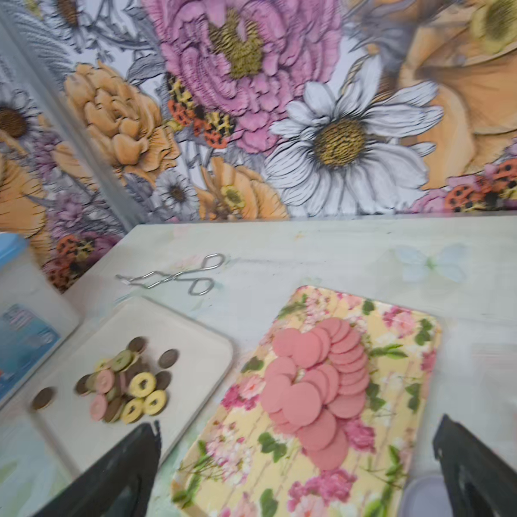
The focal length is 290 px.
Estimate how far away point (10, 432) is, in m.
0.412
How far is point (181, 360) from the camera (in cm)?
42.7
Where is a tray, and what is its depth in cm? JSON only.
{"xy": [244, 472], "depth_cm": 29.9}
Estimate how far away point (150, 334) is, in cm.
48.1
